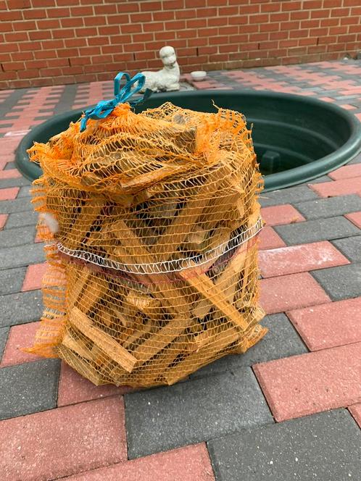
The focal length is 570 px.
### How much distance lies between the blue plastic tie at 118,98 and the split firewood at 201,356, point to point?
A) 27.1 cm
B) 62.6 cm
C) 41.2 cm
C) 41.2 cm

### What's the camera-distance offset of the red brick paver at 299,258 beyond the grey paving stone at 193,411?
A) 14.2 cm
B) 9.5 cm
C) 31.9 cm
D) 21.3 cm
C) 31.9 cm

### How far back from the lens is the blue plastic tie at 118,98?
A) 44.2 cm
B) 82.1 cm
B) 82.1 cm

### What distance separates the orange mesh bag at 148,244 from the camera?
A) 81.1 cm
B) 42.6 cm
A) 81.1 cm

### Who's farther from the camera here, the stone cherub statue at 165,74 or the split firewood at 201,356?
A) the split firewood
B) the stone cherub statue
B) the stone cherub statue

### Depth ordering question: the spot at pixel 309,121 in front of the spot at pixel 291,298 relative to the camera?
A) No
B) Yes
A) No

